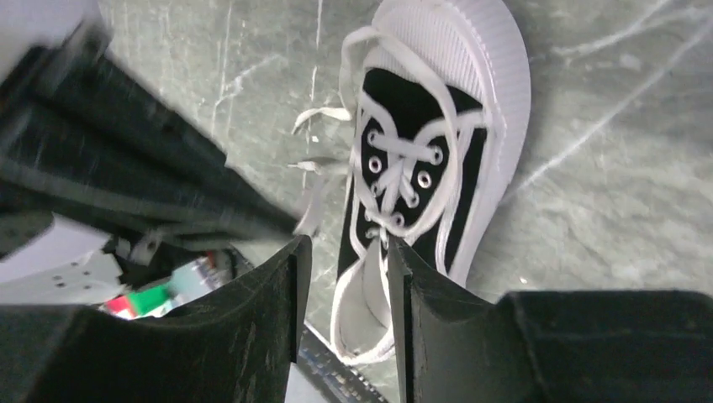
What depth does the camera see the sneaker at?
A. 50.1 cm
B. 29.9 cm
C. 17.8 cm

C

Does the hand's line of travel pass the sneaker at a distance of 2 cm or less?
A. Yes
B. No

B

